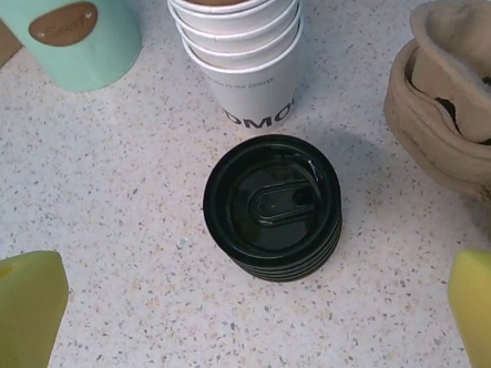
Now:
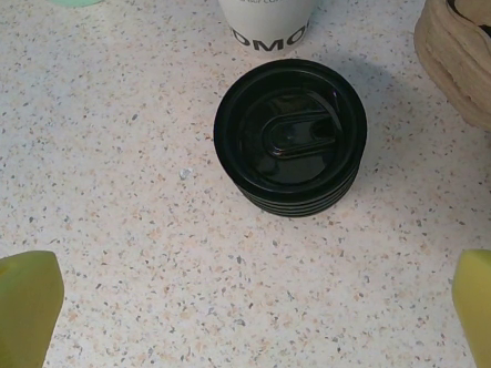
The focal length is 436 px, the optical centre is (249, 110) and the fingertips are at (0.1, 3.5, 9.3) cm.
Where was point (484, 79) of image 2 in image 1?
[443, 146]
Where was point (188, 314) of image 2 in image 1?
out of view
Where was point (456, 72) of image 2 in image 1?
[420, 140]
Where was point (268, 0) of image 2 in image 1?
[252, 85]
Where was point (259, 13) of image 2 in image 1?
[246, 96]
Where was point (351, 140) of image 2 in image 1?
[327, 206]
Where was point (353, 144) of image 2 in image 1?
[328, 210]
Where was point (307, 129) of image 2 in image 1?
[290, 197]
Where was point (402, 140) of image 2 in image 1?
[383, 203]
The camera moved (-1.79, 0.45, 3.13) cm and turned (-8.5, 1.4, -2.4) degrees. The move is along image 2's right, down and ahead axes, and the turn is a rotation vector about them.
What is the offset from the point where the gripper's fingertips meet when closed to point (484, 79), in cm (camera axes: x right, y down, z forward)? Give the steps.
In image 1: (443, 146)
Lens distortion: small
With the camera's turn undone = (443, 146) rotated by (8.5, -1.4, 2.4) degrees = (430, 89)
Parallax in x = 430 − 484 = -54 px
Pixels from centre = 430 − 249 = 181 px
Depth = (focal length × move right − pixels from centre × move ahead) / parallax = (436 × (-1.79) − 181 × 3.13) / (-54) = (-780.44 − 566.53) / (-54) = -1346.97 / (-54) = 24.9 cm
Right of the camera = (x − centre x) × depth / focal length = (484 − 249) × 24.9 / 436 = 13.4 cm
Down from the camera = (y − centre y) × depth / focal length = (79 − 110) × 24.9 / 436 = -1.8 cm
Offset = (right, down, depth) − fingertips = (13.4, -1.8, 24.9) − (0.1, 3.5, 9.3) = (13.3, -5.3, 15.6) cm
Between the fingers? no
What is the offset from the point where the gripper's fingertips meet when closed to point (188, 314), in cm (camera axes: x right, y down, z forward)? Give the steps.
In image 1: out of view, so can't triangulate
Estimated depth ≈ 28.0 cm
Right of the camera = (x − centre x) × depth / focal length = (188 − 249) × 28.0 / 436 = -3.9 cm
Down from the camera = (y − centre y) × depth / focal length = (314 − 110) × 28.0 / 436 = 13.1 cm
Offset = (right, down, depth) − fingertips = (-3.9, 13.1, 28.0) − (0.1, 3.5, 9.3) = (-4.0, 9.6, 18.7) cm
Between the fingers? no
